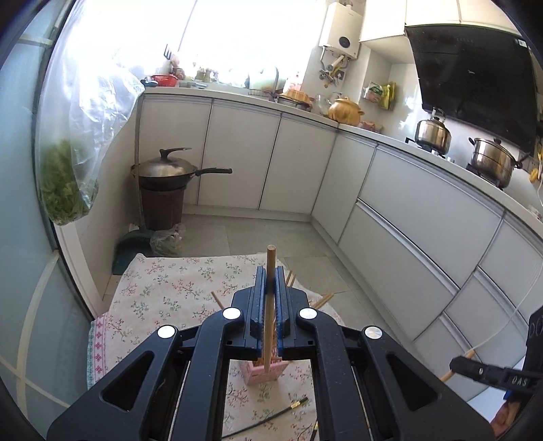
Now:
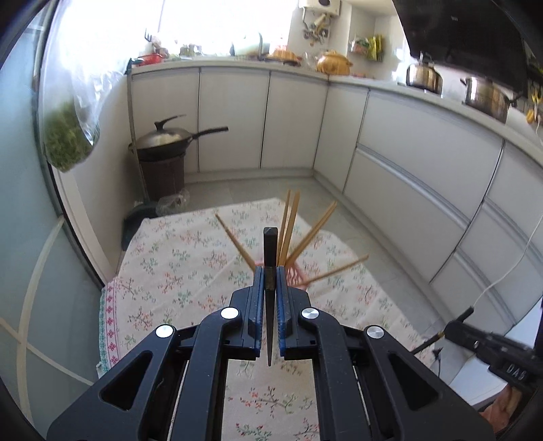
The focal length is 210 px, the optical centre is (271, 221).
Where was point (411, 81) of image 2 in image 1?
[420, 138]
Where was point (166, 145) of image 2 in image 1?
[168, 177]
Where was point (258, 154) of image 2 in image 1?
[258, 195]
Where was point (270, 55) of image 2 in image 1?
[283, 94]
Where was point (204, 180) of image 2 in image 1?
[202, 214]
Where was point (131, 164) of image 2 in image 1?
[131, 186]
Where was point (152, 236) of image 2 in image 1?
[145, 278]
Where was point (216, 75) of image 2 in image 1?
[227, 109]
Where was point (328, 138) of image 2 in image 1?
[330, 187]
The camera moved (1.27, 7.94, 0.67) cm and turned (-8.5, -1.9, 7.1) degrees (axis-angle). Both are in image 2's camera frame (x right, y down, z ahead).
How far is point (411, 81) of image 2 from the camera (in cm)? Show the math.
In image 1: (420, 138)
Lens distortion: too large to triangulate
Depth ≈ 73.2 cm
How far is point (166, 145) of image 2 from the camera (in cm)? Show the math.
In image 1: (168, 177)
Lens distortion: too large to triangulate
Depth ≈ 78.4 cm
